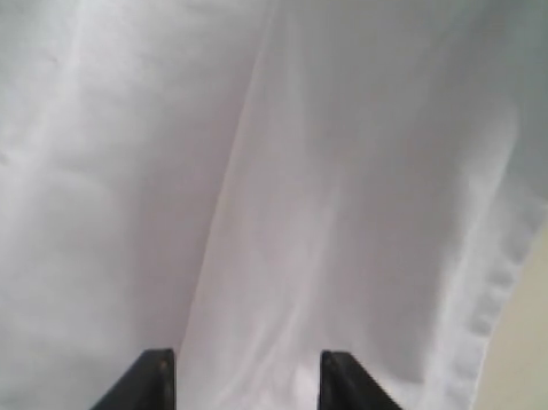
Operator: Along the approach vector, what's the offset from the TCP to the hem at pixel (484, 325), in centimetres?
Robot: Approximately 11.0 cm.
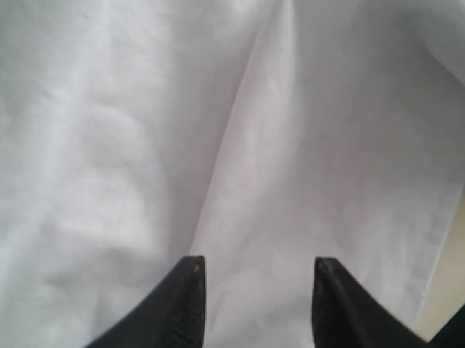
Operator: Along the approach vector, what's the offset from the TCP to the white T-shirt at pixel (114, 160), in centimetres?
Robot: Approximately 8.6 cm.
